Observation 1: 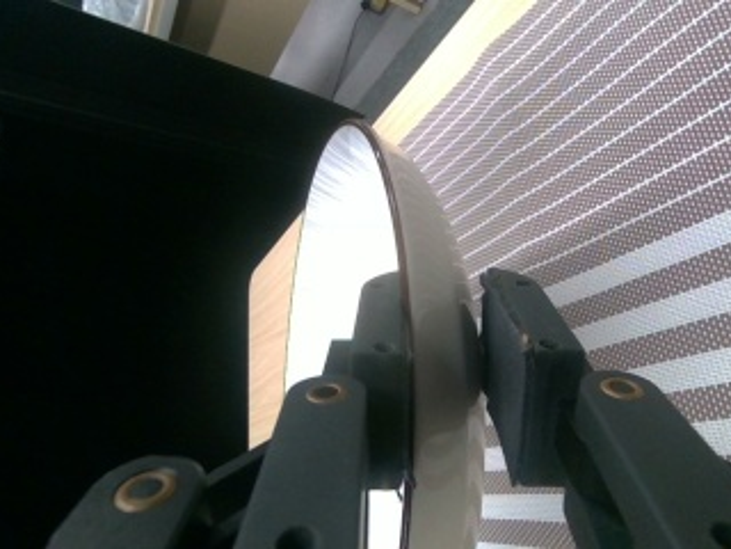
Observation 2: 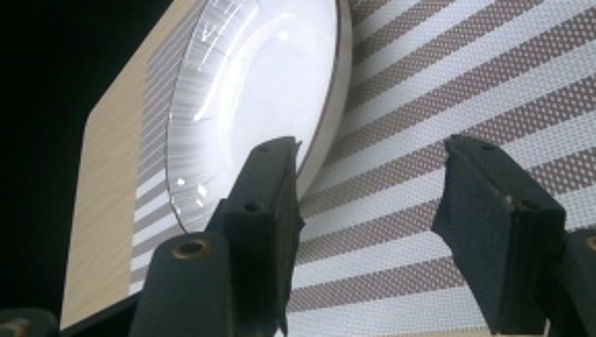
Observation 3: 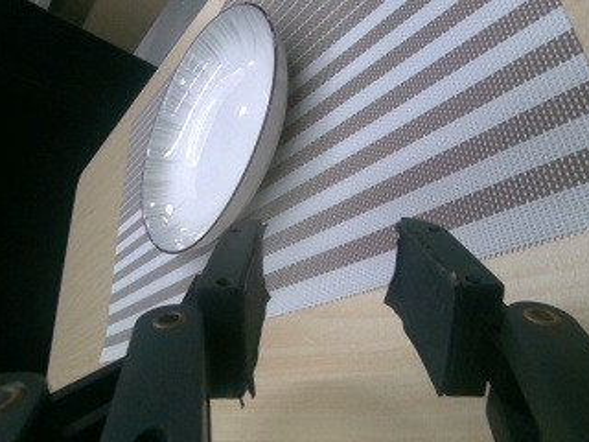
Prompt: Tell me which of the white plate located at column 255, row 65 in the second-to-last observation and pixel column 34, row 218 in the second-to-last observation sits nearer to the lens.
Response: white plate located at column 255, row 65 in the second-to-last observation

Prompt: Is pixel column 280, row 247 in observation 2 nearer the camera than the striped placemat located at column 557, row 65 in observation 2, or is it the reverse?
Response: pixel column 280, row 247 in observation 2

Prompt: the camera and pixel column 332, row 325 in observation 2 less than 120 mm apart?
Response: no

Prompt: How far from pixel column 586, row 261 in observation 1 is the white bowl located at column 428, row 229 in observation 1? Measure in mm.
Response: 140

